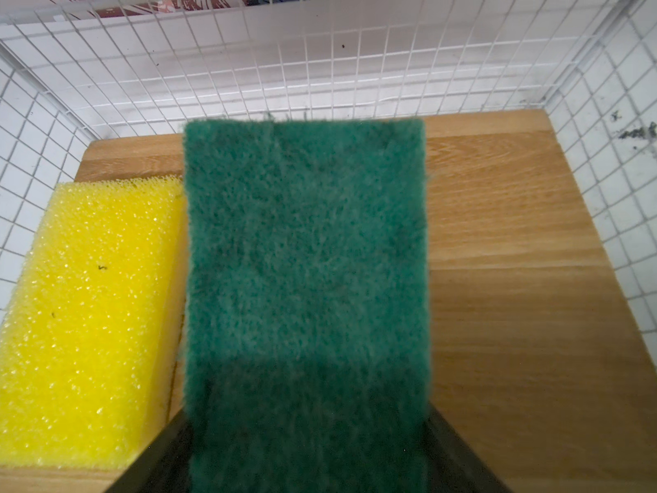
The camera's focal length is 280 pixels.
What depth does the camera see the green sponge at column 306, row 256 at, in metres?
It's 0.074 m away.
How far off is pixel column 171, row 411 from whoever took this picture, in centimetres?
I'd say 11.8 cm.
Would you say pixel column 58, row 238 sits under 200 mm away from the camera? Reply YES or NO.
YES
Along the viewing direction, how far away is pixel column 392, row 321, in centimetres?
Depth: 7.5 cm.
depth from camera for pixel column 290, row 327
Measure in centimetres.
Depth: 7.3 cm.
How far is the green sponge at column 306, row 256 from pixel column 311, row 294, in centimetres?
Roughly 1.0 cm.
